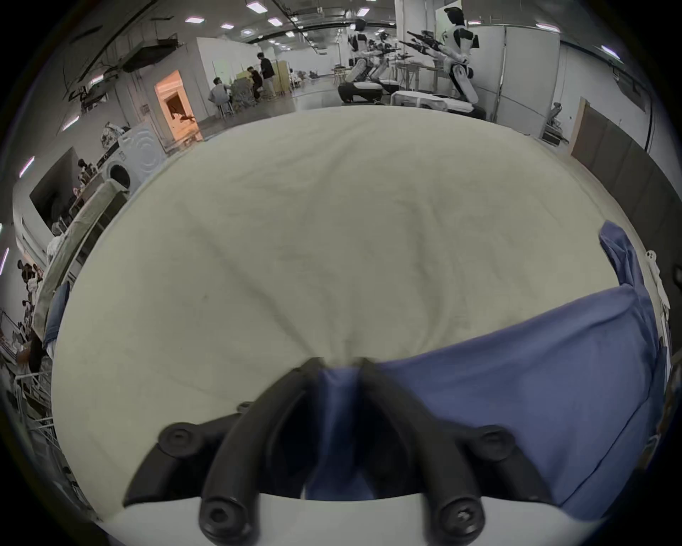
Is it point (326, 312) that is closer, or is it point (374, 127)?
point (326, 312)

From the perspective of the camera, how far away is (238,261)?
0.559 feet

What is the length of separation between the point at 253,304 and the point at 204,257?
94 millimetres

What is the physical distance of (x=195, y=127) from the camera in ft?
13.82

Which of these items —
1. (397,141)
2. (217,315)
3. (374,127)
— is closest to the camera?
(217,315)

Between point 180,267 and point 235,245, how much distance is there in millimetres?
75

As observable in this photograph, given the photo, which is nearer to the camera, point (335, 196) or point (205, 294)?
point (205, 294)

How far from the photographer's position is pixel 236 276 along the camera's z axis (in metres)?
0.16

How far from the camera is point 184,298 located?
15.5cm

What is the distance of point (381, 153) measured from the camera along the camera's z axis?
269 mm

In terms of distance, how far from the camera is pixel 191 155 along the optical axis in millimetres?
460

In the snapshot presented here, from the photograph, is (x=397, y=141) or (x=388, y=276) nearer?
(x=388, y=276)

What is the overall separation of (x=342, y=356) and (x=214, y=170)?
415 mm

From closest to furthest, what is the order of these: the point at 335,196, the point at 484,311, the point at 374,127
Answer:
1. the point at 484,311
2. the point at 335,196
3. the point at 374,127

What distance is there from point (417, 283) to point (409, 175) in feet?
0.52

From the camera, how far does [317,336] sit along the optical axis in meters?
0.13

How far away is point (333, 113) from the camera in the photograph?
48.4cm

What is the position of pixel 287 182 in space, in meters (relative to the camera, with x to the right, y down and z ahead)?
(-0.070, -0.119, 0.240)

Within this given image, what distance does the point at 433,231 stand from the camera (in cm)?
16.9

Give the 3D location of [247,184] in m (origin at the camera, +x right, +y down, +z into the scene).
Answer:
(-0.135, -0.129, 0.254)

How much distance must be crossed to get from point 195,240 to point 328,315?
7.52 inches

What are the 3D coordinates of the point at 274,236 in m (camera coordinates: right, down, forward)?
(-0.063, -0.035, 0.183)

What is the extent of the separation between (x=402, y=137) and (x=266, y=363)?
0.41 metres
